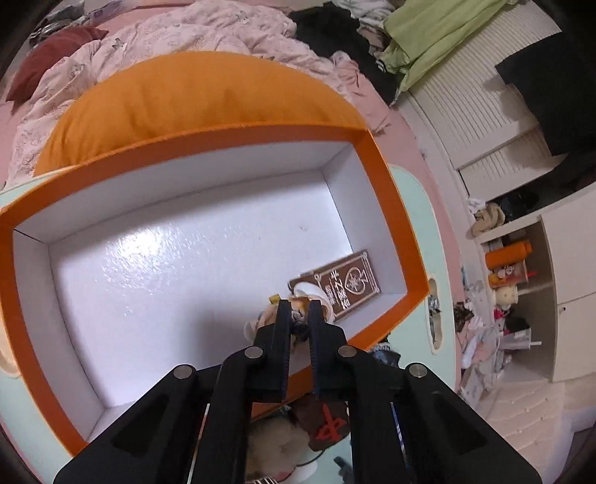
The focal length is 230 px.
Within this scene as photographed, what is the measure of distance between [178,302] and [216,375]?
7.9 centimetres

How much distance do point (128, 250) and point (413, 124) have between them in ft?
3.838

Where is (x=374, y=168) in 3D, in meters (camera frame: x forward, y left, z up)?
(0.152, -0.056, 0.058)

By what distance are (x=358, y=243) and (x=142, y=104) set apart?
220mm

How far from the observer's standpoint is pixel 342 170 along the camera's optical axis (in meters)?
0.175

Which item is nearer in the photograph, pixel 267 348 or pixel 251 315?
pixel 267 348

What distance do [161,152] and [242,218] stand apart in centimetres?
8.0

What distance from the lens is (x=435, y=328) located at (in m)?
0.241

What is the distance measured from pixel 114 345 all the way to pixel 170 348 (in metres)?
0.041

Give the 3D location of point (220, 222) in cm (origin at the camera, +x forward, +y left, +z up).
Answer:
(15.3, 5.3, 1.9)

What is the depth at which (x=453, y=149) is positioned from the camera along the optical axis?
73.7cm

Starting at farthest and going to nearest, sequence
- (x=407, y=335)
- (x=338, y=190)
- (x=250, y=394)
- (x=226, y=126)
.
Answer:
(x=407, y=335) > (x=338, y=190) > (x=226, y=126) > (x=250, y=394)

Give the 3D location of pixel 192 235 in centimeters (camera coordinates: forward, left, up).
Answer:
(14.3, 7.0, 0.9)

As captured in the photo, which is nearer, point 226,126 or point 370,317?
point 226,126

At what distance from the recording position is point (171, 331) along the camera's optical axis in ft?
0.408

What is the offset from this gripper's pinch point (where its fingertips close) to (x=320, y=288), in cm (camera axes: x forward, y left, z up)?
(2.7, -1.7, 0.8)

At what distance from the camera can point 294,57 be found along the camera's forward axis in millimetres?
441

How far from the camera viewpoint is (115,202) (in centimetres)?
10.4

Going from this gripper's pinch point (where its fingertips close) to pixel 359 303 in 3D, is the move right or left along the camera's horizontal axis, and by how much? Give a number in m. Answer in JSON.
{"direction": "right", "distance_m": 0.048}

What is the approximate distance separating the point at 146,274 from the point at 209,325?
0.176ft

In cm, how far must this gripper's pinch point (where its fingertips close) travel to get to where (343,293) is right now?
4.8

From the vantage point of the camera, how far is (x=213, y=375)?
0.069 metres

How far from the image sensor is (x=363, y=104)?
57.8 cm

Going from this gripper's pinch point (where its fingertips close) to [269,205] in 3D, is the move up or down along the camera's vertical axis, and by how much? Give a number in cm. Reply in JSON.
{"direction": "up", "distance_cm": 6.8}

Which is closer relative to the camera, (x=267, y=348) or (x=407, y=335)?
(x=267, y=348)

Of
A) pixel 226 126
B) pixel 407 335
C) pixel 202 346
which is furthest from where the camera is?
pixel 407 335

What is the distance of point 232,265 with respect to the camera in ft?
0.499
